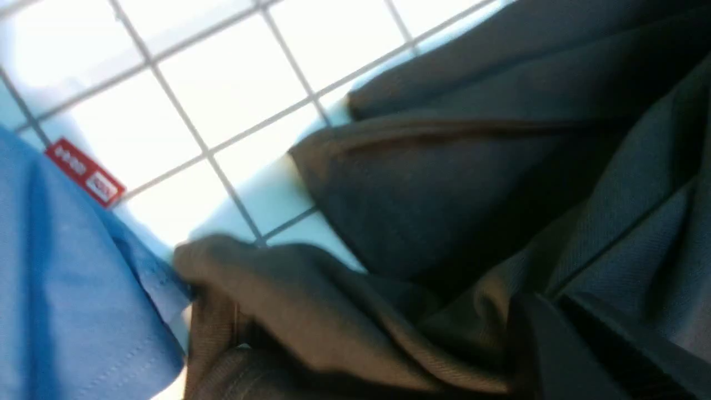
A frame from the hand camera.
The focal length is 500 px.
The small red tag sits 18.1 centimeters from the camera.
Measured end to end, the small red tag is approximately 3.0 centimeters.
